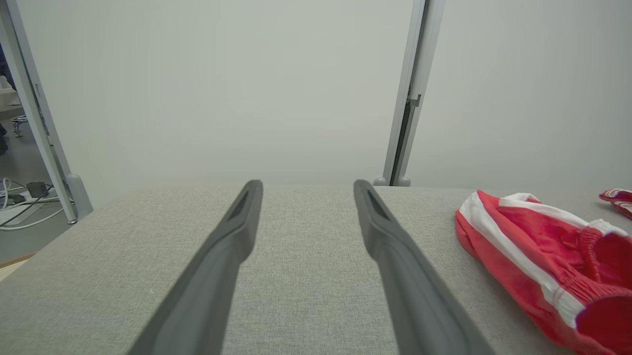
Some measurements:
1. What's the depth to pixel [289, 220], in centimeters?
34.9cm
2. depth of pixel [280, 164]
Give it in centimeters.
75.5cm
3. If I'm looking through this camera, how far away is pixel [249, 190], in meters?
0.096m
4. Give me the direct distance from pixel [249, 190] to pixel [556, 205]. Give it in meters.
0.576m
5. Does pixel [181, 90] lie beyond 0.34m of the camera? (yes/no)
yes
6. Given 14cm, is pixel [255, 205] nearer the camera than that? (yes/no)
yes
